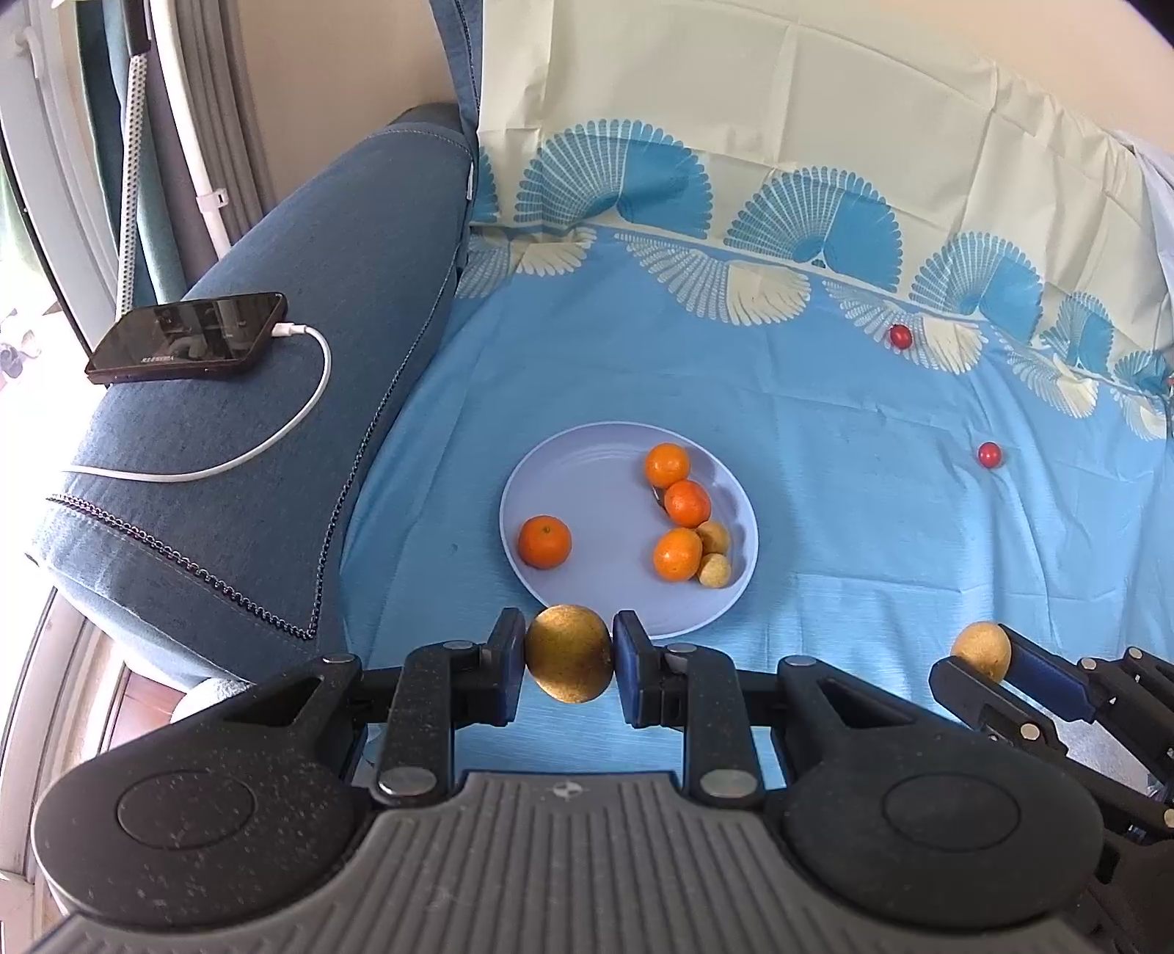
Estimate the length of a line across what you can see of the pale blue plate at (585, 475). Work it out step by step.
Real span ≈ 19.7 cm
Opposite edges: (505, 487), (755, 562)
Span in the image = sqrt((755 - 505)^2 + (562 - 487)^2) = 261 px
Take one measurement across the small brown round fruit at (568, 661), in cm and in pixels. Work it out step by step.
Real span ≈ 2.5 cm
Opposite edges: (568, 605), (568, 702)
Span in the image = 702 - 605 = 97 px
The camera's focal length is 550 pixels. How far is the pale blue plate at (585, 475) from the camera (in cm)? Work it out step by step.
Depth = focal length * real span / span in the image = 550 * 19.7 / 261 = 41.5 cm
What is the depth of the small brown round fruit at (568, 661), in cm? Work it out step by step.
Depth = focal length * real span / span in the image = 550 * 2.5 / 97 = 14.2 cm
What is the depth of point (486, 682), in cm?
10.1
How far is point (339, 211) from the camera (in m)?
0.427
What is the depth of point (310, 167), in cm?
79.6
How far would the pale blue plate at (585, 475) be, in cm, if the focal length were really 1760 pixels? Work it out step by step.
Depth = focal length * real span / span in the image = 1760 * 19.7 / 261 = 132.8 cm
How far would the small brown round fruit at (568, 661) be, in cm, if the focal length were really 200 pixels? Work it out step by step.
Depth = focal length * real span / span in the image = 200 * 2.5 / 97 = 5.2 cm
